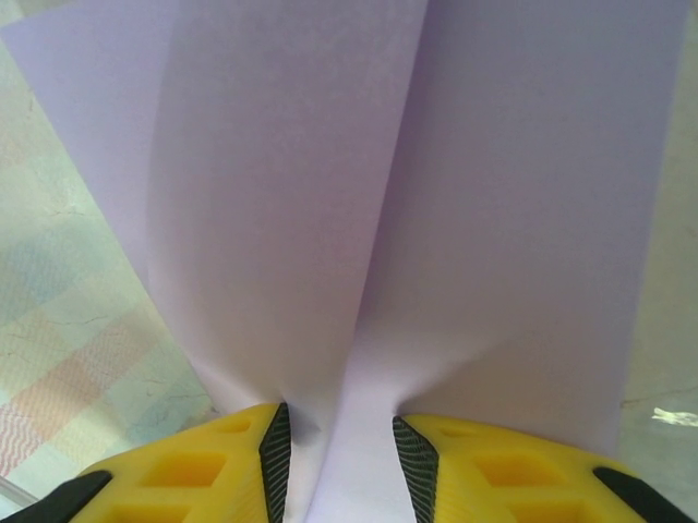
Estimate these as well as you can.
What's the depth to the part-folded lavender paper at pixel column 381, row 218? It's about 6.5 centimeters away.
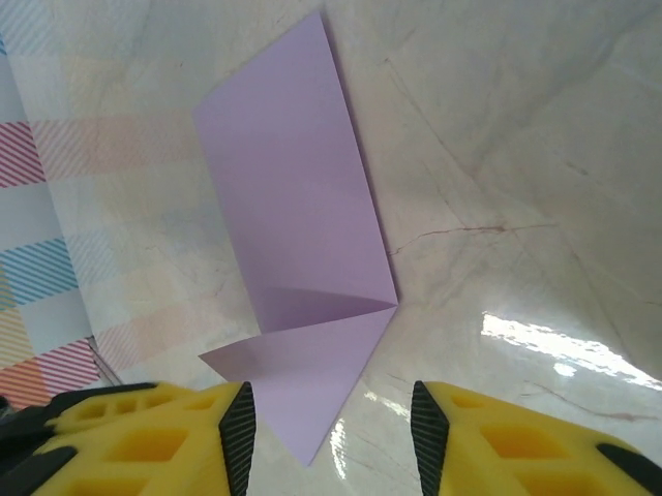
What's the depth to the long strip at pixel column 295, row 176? It's about 16.3 centimeters away.
